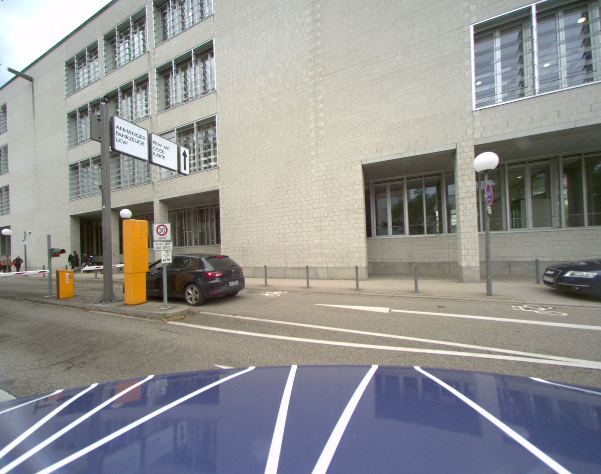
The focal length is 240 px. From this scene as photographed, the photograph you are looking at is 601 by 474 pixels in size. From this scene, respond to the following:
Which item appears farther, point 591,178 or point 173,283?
point 591,178

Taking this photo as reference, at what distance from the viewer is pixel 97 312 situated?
235 inches

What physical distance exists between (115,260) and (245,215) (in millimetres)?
12185

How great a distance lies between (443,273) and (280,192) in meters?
8.32

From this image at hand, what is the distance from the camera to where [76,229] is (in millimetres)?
19375

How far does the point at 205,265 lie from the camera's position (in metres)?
6.50

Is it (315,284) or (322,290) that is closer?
(322,290)

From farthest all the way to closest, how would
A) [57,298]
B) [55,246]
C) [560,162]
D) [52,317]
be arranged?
[55,246]
[560,162]
[57,298]
[52,317]

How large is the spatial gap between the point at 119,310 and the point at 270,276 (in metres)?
6.31

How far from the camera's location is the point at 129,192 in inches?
626

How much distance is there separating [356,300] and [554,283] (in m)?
5.14

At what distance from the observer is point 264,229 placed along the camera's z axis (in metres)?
11.7

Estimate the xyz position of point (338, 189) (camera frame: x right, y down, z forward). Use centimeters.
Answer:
(160, -199, 1023)

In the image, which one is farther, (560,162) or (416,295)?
(560,162)

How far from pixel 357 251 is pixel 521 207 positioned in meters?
7.60

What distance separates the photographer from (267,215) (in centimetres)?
1163

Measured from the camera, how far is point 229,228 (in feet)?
41.0

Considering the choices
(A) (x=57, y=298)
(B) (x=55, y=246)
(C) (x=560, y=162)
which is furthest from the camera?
(B) (x=55, y=246)

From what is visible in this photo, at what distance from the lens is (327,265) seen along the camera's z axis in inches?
407

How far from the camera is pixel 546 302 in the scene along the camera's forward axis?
6.70 m

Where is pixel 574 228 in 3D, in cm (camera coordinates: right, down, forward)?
(1282, -38, 1154)

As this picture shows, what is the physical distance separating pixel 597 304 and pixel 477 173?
4024mm

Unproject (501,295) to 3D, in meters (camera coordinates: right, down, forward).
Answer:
(6.31, 1.84, 7.63)
